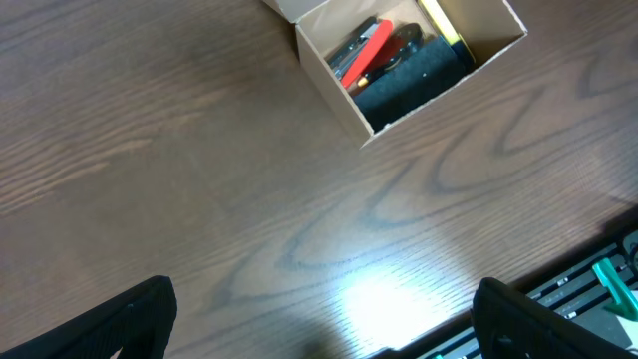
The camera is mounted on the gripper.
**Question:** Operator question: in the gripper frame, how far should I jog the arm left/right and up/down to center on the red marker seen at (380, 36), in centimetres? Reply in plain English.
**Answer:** The sideways and vertical offset from the gripper's axis to the red marker seen at (380, 36) is 7.2 cm right and 5.6 cm up.

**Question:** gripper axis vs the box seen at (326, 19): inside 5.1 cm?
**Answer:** No.

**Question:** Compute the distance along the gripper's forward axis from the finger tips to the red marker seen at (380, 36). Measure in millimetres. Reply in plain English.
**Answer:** Along where the gripper points, the separation between its tips and the red marker seen at (380, 36) is 361 mm.

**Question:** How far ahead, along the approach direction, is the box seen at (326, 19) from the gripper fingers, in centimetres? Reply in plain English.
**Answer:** Looking down the gripper's axis, the fingertips are behind the box seen at (326, 19) by 31.7 cm.

